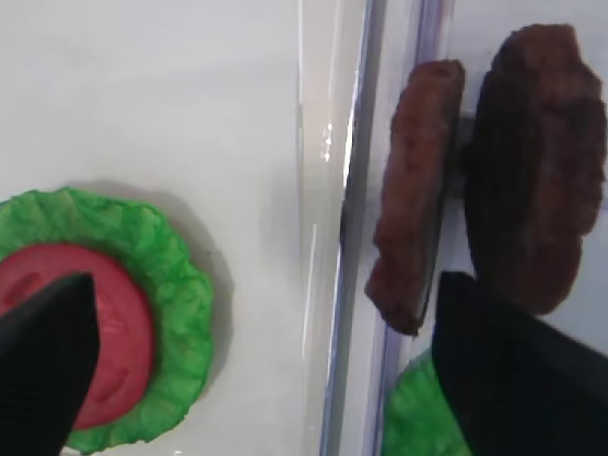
Before approaching the tomato slice located at (118,384), how far must I move horizontally and vertically to be lined up in cm? Number only. Count left and up as positive.
Answer: [6, -9]
Before approaching the meat patty located at (428,110), how far must I move horizontally and vertically to be lined up in cm? Number only. Positive means left and up.
Answer: [-5, 4]
how far forward along the approach axis is the tomato slice located at (118,384) relative to the finger tips
(Unit: cm) Number only.
Answer: 8
How far forward of the tool tip is the meat patty located at (428,110), along the tool axis in cm? Number only.
Answer: 4
